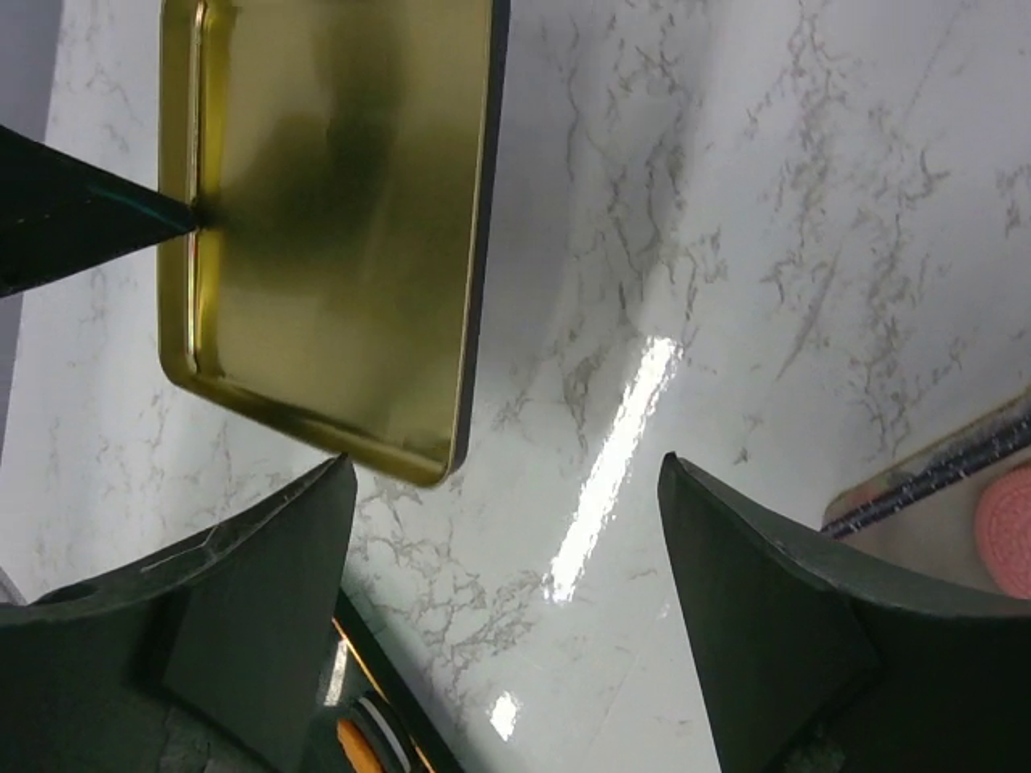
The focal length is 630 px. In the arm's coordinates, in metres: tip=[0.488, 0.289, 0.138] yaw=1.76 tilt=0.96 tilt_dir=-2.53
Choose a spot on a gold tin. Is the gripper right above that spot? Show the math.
Gold tin: at (331, 124)
Where the gripper would land: (661, 433)
Error right in the picture ≈ -0.101 m
Error up in the picture ≈ 0.119 m
Picture right, in the arm's axes = (cos(yaw), sin(yaw)) = (cos(1.76), sin(1.76)) = (-0.188, 0.982)
Picture up, in the arm's axes = (-sin(yaw), cos(yaw)) = (-0.982, -0.188)
Move = error right · picture right + error up · picture up = -0.101 · (-0.188, 0.982) + 0.119 · (-0.982, -0.188) = (-0.098, -0.122) m
Target = tip + move = (0.488, 0.289) + (-0.098, -0.122) = (0.390, 0.167) m
Distance to move = √((-0.098)² + (-0.122)²) = 0.156 m
Lined up (within 0.02 m)? 0.156 ≥ 0.02, so no
